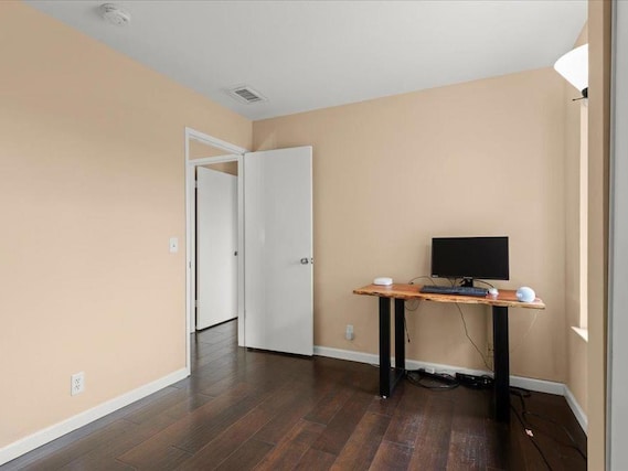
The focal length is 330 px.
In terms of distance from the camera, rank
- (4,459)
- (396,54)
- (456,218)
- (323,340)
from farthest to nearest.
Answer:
(323,340), (456,218), (396,54), (4,459)

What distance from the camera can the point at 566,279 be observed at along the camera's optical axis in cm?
251

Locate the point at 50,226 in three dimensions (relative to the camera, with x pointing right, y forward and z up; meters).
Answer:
(-1.65, 2.11, 0.05)

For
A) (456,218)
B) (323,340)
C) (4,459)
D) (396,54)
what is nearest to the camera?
(4,459)

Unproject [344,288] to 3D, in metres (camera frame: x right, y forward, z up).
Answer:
(0.33, 3.39, -0.55)

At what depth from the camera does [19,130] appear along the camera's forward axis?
198 centimetres

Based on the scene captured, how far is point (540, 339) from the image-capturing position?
2.60m

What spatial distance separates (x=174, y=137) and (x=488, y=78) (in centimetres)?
279

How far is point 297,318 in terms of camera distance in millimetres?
3502

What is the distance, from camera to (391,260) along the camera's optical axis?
3.16 m

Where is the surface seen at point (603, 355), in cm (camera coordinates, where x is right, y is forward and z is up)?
(67, 72, -28)

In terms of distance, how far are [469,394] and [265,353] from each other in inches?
80.8

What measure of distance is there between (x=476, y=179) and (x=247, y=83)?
221 cm

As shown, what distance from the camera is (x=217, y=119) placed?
3420 millimetres

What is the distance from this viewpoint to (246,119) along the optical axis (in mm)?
3839

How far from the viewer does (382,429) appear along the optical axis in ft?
6.91

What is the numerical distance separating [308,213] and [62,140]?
2.06 metres

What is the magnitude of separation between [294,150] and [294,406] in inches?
95.5

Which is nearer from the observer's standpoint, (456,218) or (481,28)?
(481,28)

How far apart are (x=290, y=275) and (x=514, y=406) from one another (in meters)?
2.27

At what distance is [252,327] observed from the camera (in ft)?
12.2

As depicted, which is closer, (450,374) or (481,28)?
(481,28)
